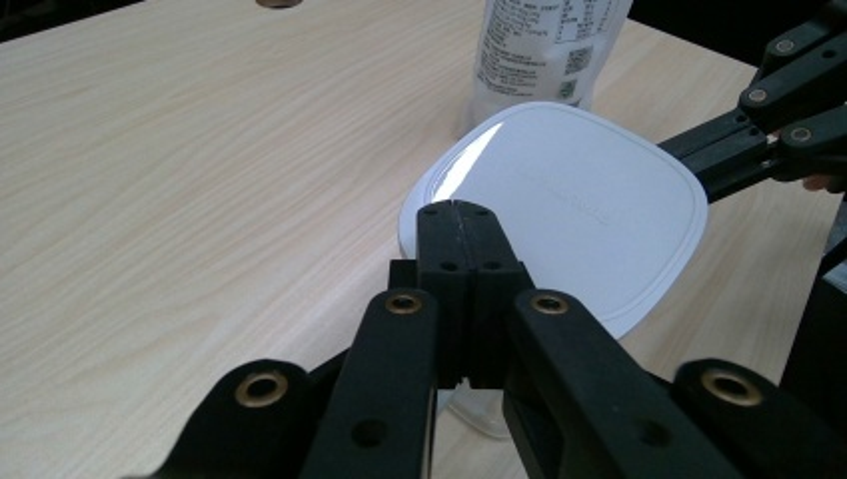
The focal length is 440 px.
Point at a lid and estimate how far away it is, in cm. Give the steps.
Pixel: (596, 200)
Edge pixels: (439, 162), (687, 257)
Apparent size = √((687 − 439)² + (257 − 162)²) = 266 px
Real size ≈ 7.3 cm
Distance from the camera = focal length × real size / apparent size = 440 × 7.3 / 266 = 12.1 cm
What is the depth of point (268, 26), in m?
0.41
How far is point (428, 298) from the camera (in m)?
0.08
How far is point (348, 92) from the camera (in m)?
0.36
